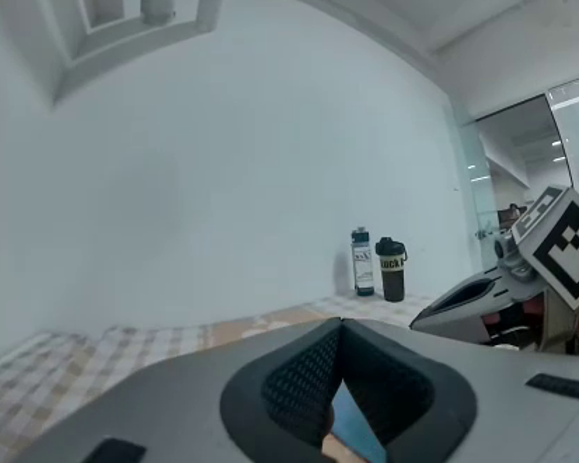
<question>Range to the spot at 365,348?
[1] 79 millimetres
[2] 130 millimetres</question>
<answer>[1] 79 millimetres</answer>
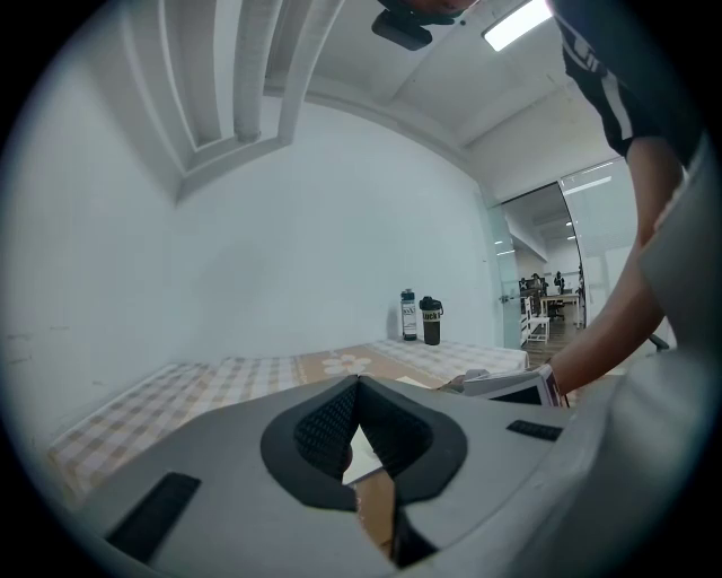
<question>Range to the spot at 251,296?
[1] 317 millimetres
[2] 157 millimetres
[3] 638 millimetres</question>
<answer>[3] 638 millimetres</answer>
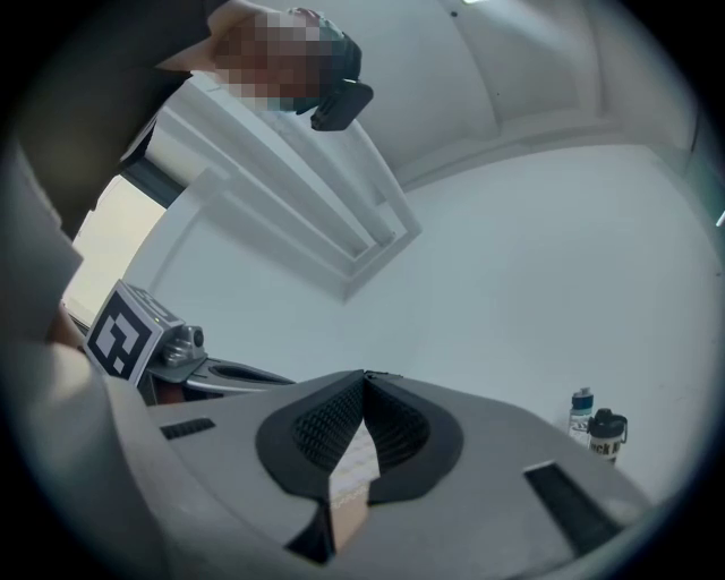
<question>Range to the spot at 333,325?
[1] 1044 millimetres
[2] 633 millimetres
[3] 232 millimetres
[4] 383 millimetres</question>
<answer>[1] 1044 millimetres</answer>
